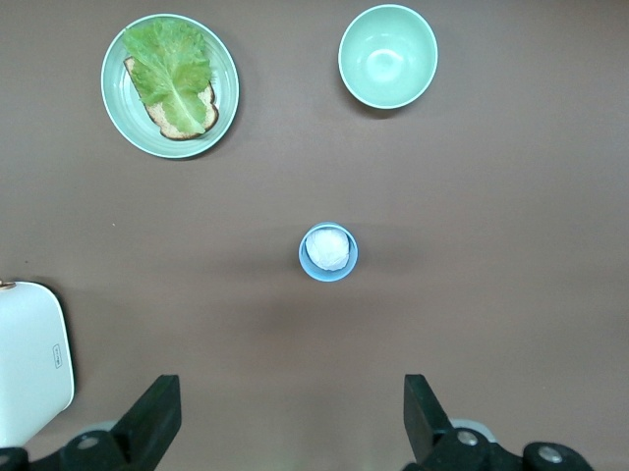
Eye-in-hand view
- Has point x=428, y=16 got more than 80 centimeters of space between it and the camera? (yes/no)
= No
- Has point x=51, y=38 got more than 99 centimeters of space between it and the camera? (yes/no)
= No
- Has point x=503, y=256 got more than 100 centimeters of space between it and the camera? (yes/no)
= No
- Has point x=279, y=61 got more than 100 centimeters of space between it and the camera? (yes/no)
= No
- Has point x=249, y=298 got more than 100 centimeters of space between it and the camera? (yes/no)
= No
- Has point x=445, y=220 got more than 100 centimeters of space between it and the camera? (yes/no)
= No
